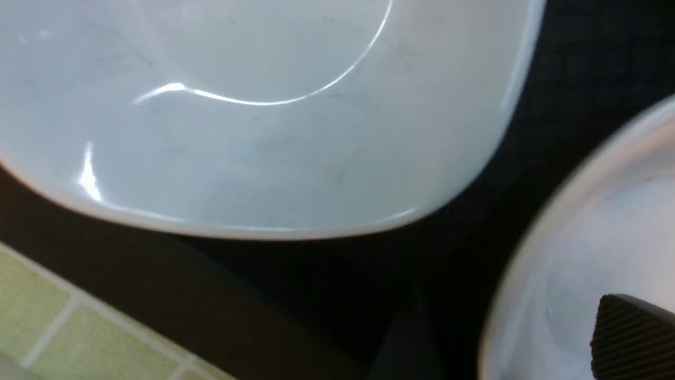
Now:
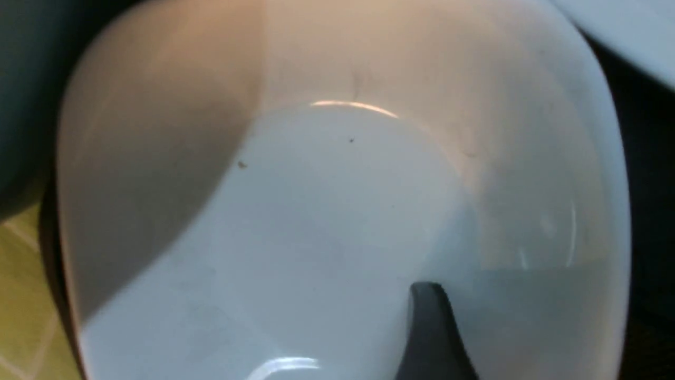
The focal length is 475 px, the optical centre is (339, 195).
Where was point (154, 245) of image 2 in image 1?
out of view
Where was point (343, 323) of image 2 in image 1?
[267, 59]
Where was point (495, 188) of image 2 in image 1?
out of view
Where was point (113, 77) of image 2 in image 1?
out of view
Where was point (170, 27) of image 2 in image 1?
out of view
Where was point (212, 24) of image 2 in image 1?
out of view
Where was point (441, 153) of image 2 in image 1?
out of view
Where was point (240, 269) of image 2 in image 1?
out of view
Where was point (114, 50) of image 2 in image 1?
out of view
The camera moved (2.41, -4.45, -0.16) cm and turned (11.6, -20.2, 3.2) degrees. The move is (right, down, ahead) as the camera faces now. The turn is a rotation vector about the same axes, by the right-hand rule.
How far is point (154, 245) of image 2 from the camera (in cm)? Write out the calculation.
Same point in image 1: out of view, so can't triangulate
Depth by eye: about 12.9 cm
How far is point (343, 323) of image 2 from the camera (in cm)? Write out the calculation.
Same point in image 1: (267, 59)
Lens distortion: small
With the camera's turn undone = (267, 59) rotated by (-11.6, 20.2, -3.2) degrees = (432, 158)
Parallax in y = 158 - 323 = -165 px
Pixels from centre = 158 - 195 = -37 px
Depth = (focal length * move down - pixels from centre * move ahead) / parallax = (475 * (-4.45) - (-37) * (-0.16)) / (-165) = (-2113.75 - 5.92) / (-165) = -2119.67 / (-165) = 12.8 cm
